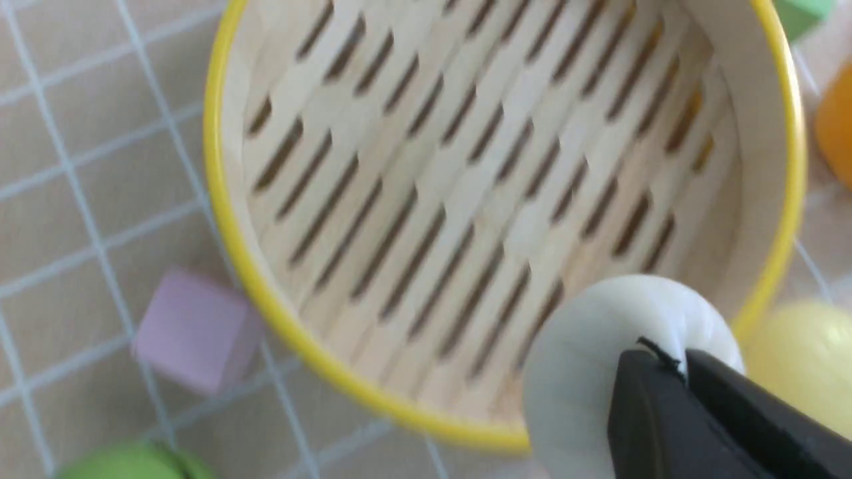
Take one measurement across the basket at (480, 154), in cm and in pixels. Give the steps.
Physical span ≈ 20.6 cm
Edges: (219, 225), (797, 225)
Span in pixels = 797 - 219 = 578 px
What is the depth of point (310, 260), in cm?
23.4
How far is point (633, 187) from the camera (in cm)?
25.0
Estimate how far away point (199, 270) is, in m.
0.26
